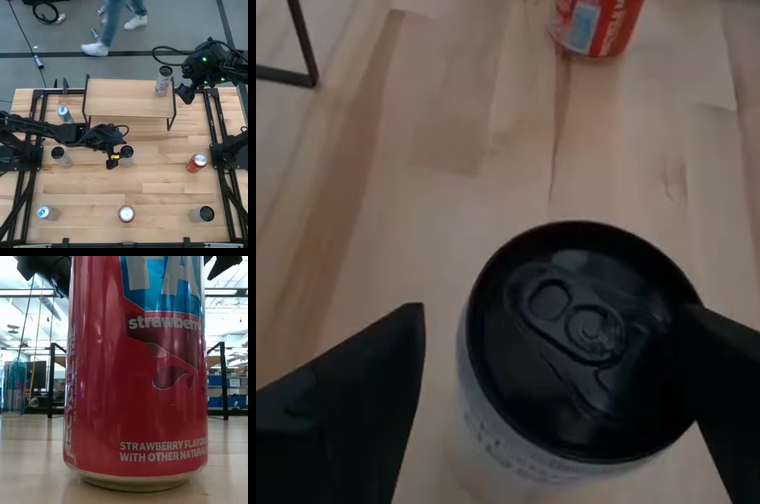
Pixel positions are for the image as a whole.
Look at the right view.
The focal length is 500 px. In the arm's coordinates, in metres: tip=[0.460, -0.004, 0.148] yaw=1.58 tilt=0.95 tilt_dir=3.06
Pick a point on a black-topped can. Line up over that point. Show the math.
Black-topped can: pixel (581, 347)
Where the gripper would land: (561, 332)
Error right in the picture ≈ 0.005 m
Error up in the picture ≈ -0.003 m
Picture right, in the arm's axes = (cos(yaw), sin(yaw)) = (cos(1.58), sin(1.58)) = (-0.009, 1.000)
Picture up, in the arm's axes = (-sin(yaw), cos(yaw)) = (-1.000, -0.009)
Move = error right × picture right + error up × picture up = 0.005 × (-0.009, 1.000) + (-0.003) × (-1.000, -0.009) = (0.003, 0.005) m
Goal = tip + move = (0.460, -0.004) + (0.003, 0.005) = (0.463, 0.001) m
Length of the move = √(0.003² + 0.005²) = 0.006 m
Lined up already (within 0.02 m)? 0.006 < 0.02, so yes
